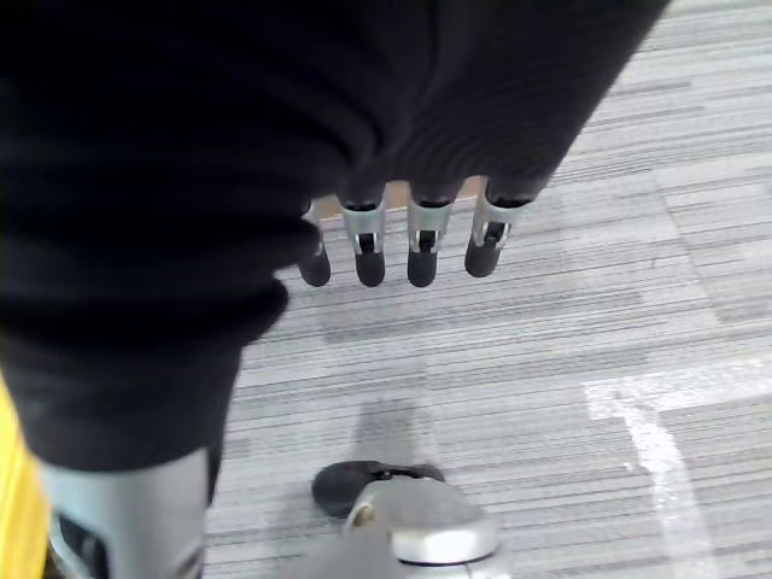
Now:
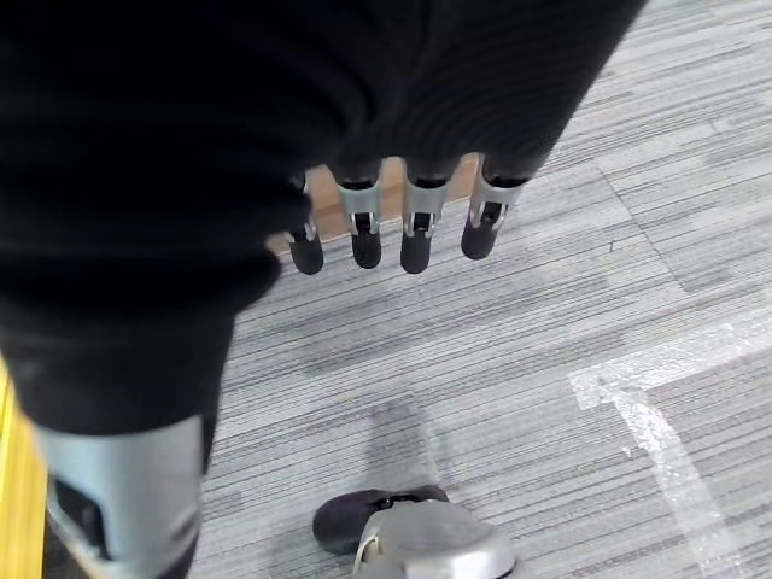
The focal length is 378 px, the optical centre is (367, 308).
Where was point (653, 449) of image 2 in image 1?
[655, 469]
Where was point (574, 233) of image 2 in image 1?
[617, 244]
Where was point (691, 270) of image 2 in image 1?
[730, 300]
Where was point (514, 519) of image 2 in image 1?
[505, 511]
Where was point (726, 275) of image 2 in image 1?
[765, 311]
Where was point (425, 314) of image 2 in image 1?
[451, 301]
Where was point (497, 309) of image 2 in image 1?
[524, 307]
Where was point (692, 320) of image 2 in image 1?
[721, 350]
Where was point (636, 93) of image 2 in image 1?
[708, 109]
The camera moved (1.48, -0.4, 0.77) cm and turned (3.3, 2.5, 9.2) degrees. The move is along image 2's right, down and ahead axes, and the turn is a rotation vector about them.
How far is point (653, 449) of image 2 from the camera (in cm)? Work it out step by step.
In image 1: (655, 469)
Lens distortion: small
Without the rotation = (655, 469) rotated by (-3.3, -2.5, -9.2) degrees = (659, 443)
Disparity in x = 659 - 653 = 6 px, too small to triangulate
Depth ≈ 47.6 cm
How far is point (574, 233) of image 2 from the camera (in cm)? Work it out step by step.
In image 1: (617, 244)
Lens distortion: small
Without the rotation = (617, 244) rotated by (-3.3, -2.5, -9.2) degrees = (580, 231)
Disparity in x = 580 - 574 = 6 px, too small to triangulate
Depth ≈ 58.4 cm
